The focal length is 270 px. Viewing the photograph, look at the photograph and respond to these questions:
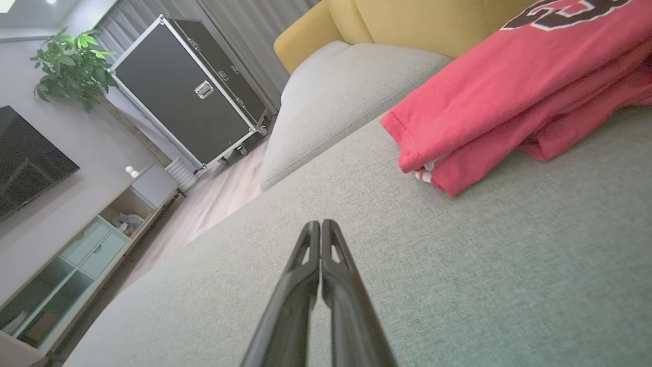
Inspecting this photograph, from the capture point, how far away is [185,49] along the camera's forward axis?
7.590 ft

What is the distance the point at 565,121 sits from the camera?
0.617 ft

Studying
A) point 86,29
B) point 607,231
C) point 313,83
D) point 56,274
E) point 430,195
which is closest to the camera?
point 607,231

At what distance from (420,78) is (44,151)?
2988mm

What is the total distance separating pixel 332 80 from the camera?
0.96 m

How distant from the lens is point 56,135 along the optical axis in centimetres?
242.4

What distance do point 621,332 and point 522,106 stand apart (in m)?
0.14

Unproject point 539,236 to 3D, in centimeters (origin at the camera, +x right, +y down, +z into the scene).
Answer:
(12.5, 3.1, 15.9)

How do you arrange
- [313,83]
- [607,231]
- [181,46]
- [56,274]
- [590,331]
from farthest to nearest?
[181,46], [56,274], [313,83], [607,231], [590,331]

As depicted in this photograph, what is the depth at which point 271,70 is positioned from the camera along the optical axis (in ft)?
11.36

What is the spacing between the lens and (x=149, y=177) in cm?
267.5

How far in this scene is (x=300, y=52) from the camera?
2.63 meters

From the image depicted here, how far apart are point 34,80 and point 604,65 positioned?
12.816 ft

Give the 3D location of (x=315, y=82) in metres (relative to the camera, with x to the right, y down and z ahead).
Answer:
(-0.042, -0.403, 1.135)

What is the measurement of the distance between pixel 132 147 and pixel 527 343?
3.88 meters

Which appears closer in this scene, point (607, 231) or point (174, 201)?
point (607, 231)

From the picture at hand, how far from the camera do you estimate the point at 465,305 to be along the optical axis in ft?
0.50

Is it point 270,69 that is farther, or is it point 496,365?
point 270,69

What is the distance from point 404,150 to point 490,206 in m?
0.09

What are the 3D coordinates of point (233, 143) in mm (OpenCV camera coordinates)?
(-909, -396, 2712)

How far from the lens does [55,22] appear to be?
9.734 feet

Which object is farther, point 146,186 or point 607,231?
point 146,186

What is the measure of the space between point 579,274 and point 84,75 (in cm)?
369.7
